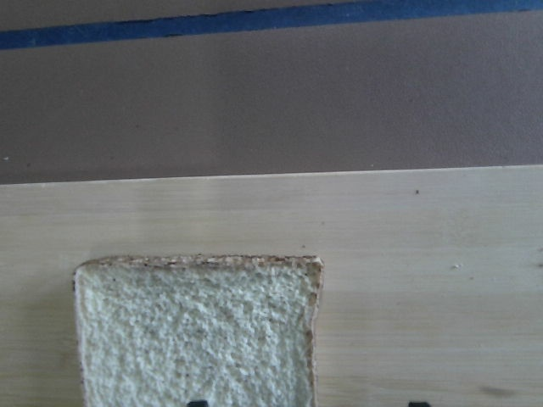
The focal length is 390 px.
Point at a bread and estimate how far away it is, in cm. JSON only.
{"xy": [180, 330], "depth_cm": 17.8}
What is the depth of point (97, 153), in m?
0.205
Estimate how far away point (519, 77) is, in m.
0.185
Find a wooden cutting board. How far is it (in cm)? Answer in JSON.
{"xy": [430, 317], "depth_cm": 17.5}
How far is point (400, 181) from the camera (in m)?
0.178
